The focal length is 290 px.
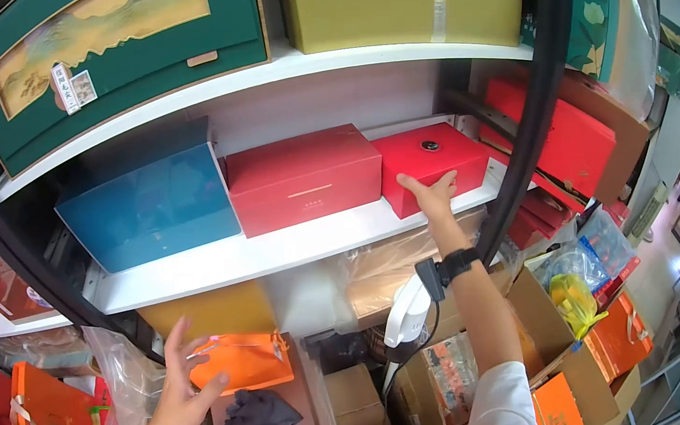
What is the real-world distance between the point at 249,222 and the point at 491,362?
0.476 m

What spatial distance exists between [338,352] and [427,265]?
96.3cm

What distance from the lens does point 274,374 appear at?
0.480 m

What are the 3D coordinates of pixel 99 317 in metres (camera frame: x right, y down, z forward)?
(-0.513, 0.226, 0.430)

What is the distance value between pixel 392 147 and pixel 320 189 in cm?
17.4

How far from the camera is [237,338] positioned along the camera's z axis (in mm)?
432

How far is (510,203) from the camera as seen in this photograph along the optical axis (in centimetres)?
61.1

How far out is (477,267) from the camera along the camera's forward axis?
378 mm

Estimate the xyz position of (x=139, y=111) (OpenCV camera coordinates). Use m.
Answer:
(-0.222, -0.118, 0.252)

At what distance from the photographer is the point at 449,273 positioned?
0.407 m

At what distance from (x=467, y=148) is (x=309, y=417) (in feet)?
2.115

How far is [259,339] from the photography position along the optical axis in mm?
429

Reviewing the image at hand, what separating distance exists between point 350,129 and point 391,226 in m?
0.223

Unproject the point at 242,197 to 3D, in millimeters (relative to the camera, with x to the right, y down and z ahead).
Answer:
(-175, -27, 500)

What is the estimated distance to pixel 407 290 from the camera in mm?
564

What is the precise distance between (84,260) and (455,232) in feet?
2.692

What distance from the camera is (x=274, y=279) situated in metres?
0.771

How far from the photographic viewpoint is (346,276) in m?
0.604
